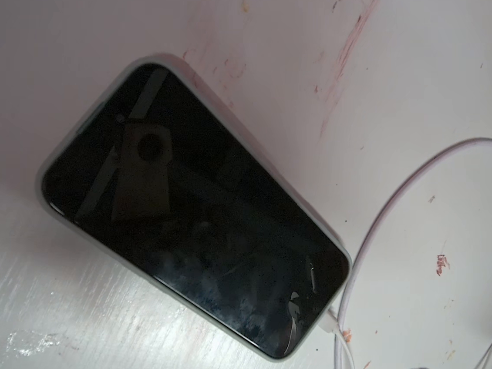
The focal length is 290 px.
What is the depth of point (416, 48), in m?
0.175
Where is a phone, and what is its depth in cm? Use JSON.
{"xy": [156, 179], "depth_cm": 12.6}
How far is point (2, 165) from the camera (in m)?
0.114
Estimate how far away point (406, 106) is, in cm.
18.0
